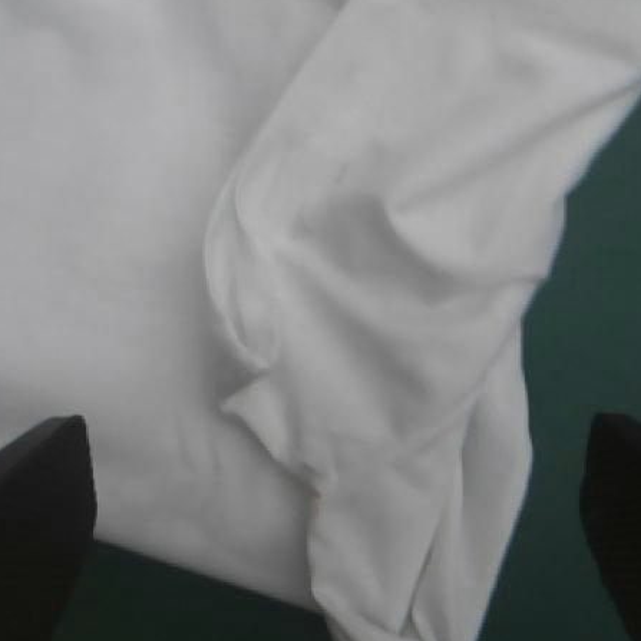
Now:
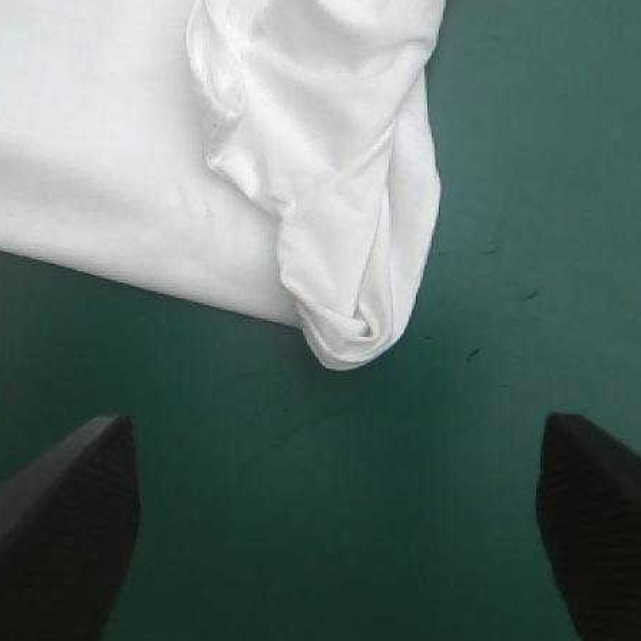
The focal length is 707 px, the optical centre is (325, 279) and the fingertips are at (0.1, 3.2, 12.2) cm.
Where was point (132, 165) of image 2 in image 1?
[118, 393]
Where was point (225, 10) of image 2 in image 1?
[260, 205]
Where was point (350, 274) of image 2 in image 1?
[404, 575]
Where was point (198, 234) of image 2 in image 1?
[200, 491]
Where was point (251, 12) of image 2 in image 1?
[295, 203]
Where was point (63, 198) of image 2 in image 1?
[21, 427]
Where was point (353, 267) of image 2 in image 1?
[408, 566]
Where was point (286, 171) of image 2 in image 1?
[326, 432]
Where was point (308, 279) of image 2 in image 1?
[347, 582]
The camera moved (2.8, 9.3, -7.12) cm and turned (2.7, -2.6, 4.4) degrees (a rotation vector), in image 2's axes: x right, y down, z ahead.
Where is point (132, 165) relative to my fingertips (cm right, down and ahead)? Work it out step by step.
In image 1: (118, 393)
Lens distortion: small
Corrected for the turn = (118, 393) rotated by (-2.7, 2.6, -4.4) degrees = (161, 440)
Disparity in y = 440 - 165 = 275 px
Pixels from centre = 440 - 279 = 161 px
Depth = (focal length · move down - pixels from centre · move ahead) / disparity = (707 · 9.3 - 161 · (-7.12)) / 275 = (6575.1 - (-1146.32)) / 275 = 7721.42 / 275 = 28.1 cm
Right of the camera = (x - centre x) · depth / focal length = (132 - 325) · 28.1 / 707 = -7.7 cm
Down from the camera = (y - centre y) · depth / focal length = (165 - 279) · 28.1 / 707 = -4.5 cm
Offset = (right, down, depth) - fingertips = (-7.7, -4.5, 28.1) - (0.1, 3.2, 12.2) = (-7.8, -7.7, 15.9) cm
Would closing now pinch that exact spot? no
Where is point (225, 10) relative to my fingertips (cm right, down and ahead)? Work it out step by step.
In image 1: (260, 205)
Lens distortion: small
Corrected for the turn = (260, 205) rotated by (-2.7, 2.6, -4.4) degrees = (288, 243)
Disparity in y = 243 - 10 = 233 px
Pixels from centre = 243 - 279 = -36 px
Depth = (focal length · move down - pixels from centre · move ahead) / disparity = (707 · 9.3 - (-36) · (-7.12)) / 233 = (6575.1 - 256.32) / 233 = 6318.78 / 233 = 27.1 cm
Right of the camera = (x - centre x) · depth / focal length = (225 - 325) · 27.1 / 707 = -3.8 cm
Down from the camera = (y - centre y) · depth / focal length = (10 - 279) · 27.1 / 707 = -10.3 cm
Offset = (right, down, depth) - fingertips = (-3.8, -10.3, 27.1) - (0.1, 3.2, 12.2) = (-3.9, -13.5, 14.9) cm
Would closing now pinch that exact spot? no
